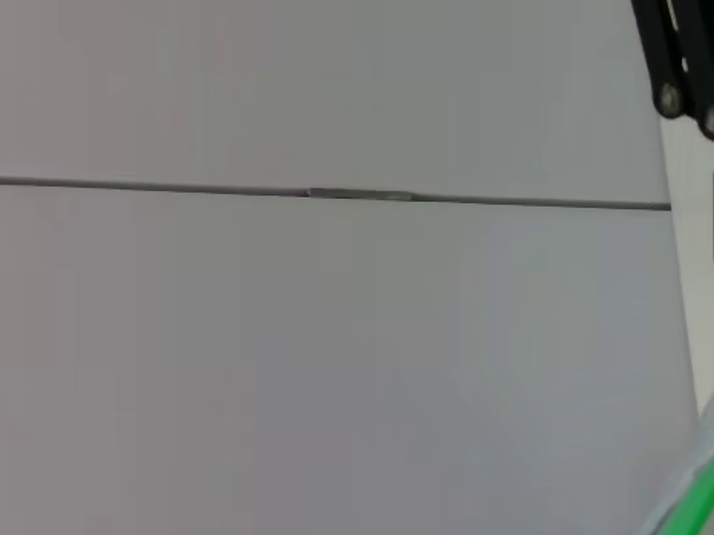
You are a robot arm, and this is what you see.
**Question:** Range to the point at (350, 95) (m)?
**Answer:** Depth: 0.42 metres.

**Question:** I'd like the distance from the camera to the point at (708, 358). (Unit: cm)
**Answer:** 37 centimetres, roughly.

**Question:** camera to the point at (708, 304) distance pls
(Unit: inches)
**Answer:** Close to 15 inches.

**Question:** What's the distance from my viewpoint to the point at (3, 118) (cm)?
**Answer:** Estimated at 41 centimetres.

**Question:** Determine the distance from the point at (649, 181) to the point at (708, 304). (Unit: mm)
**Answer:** Straight line: 66 millimetres.

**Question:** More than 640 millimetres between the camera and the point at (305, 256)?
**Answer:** nope

